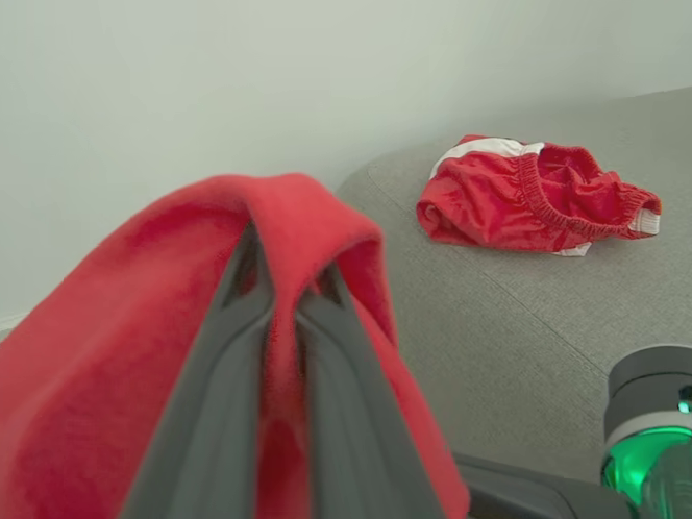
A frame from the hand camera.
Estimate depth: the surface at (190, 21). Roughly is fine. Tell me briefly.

About 490 mm from the camera.

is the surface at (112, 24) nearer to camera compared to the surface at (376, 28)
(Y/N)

Y

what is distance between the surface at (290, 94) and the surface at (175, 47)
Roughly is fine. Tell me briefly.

Just about 177 mm.

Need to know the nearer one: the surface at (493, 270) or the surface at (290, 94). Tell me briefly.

The surface at (493, 270) is closer.

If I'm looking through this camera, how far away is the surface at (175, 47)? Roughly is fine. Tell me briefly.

499 mm.

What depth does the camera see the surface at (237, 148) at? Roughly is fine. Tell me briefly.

Roughly 641 mm.

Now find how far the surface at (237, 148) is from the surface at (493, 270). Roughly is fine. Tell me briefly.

They're about 346 mm apart.

